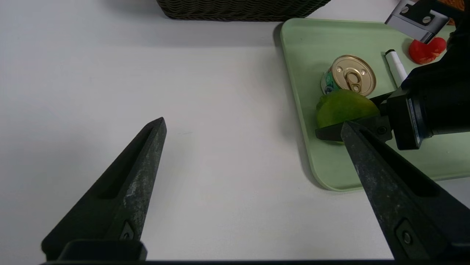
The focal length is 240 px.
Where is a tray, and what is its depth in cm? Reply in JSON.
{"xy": [318, 39], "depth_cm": 37.9}
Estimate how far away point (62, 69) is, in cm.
28.6
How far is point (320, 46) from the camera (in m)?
0.374
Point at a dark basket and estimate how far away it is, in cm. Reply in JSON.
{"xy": [226, 10], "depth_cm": 33.2}
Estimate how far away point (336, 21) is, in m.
0.387
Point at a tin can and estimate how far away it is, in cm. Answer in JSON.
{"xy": [350, 74], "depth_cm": 32.0}
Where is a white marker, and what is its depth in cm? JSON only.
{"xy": [397, 69], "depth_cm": 37.1}
